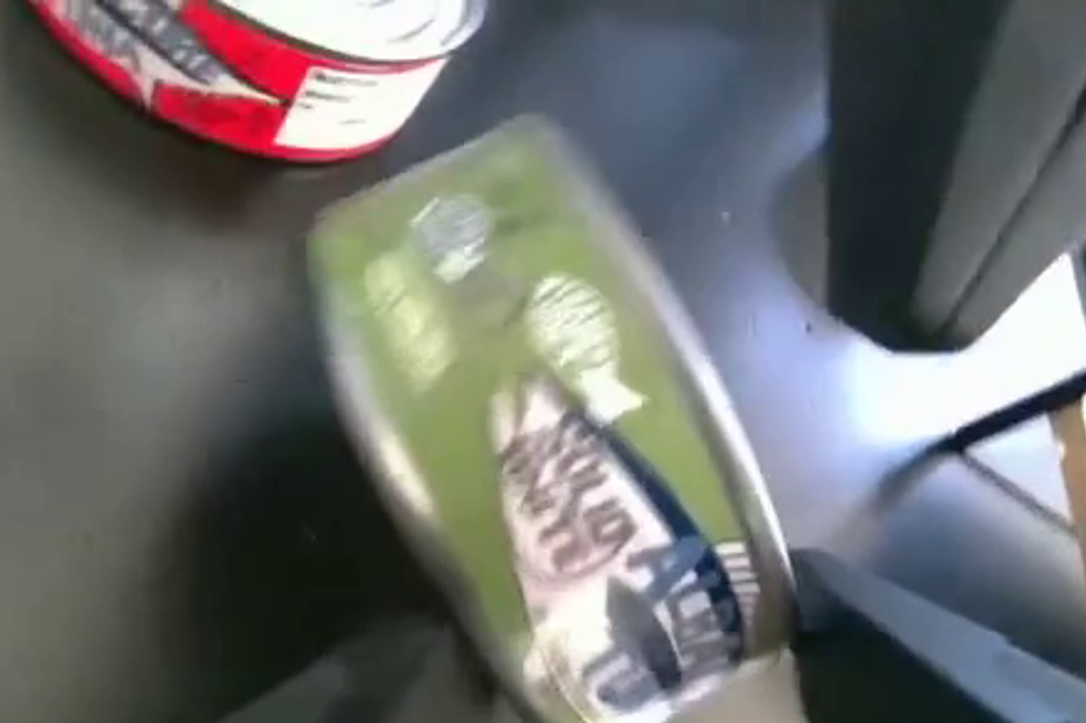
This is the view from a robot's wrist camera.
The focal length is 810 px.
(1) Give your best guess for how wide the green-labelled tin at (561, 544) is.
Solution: Side to side, the width of the green-labelled tin at (561, 544) is about 3.4 cm.
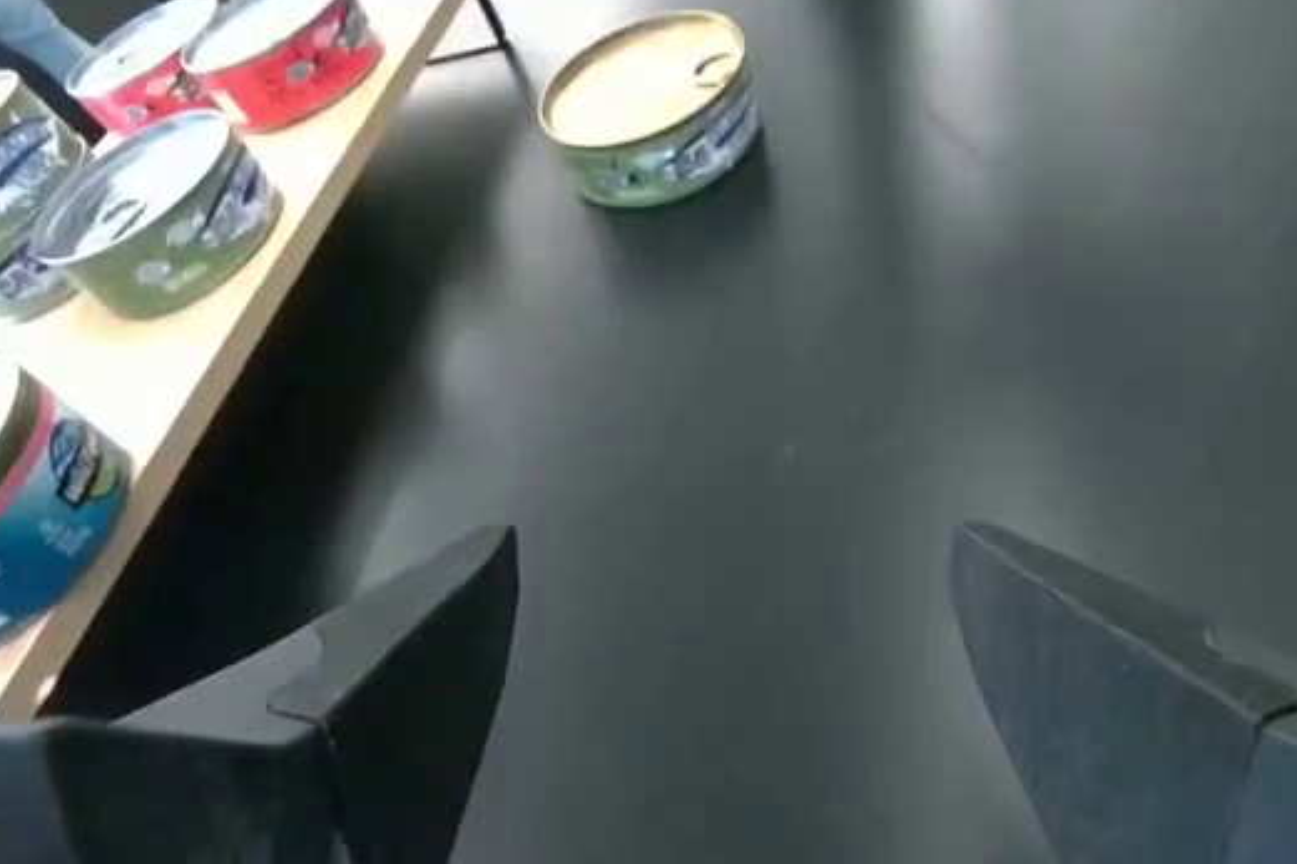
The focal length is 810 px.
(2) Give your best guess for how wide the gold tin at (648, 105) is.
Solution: Side to side, the width of the gold tin at (648, 105) is about 7.7 cm.
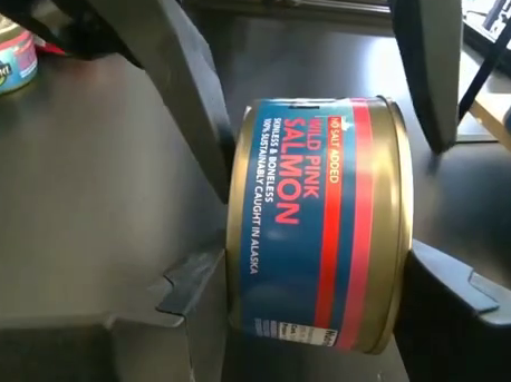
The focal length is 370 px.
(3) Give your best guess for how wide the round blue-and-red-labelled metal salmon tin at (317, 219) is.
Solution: Side to side, the width of the round blue-and-red-labelled metal salmon tin at (317, 219) is about 4.3 cm.
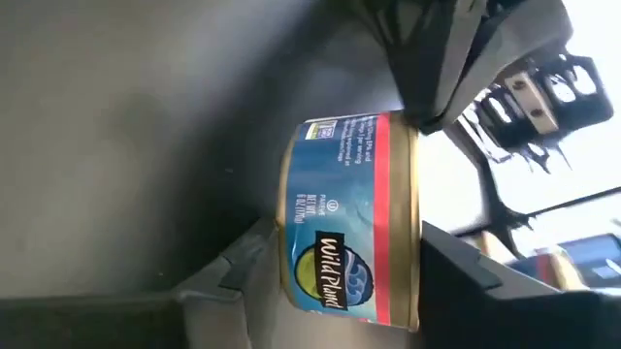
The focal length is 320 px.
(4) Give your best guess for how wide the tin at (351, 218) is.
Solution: Side to side, the width of the tin at (351, 218) is about 4.2 cm.
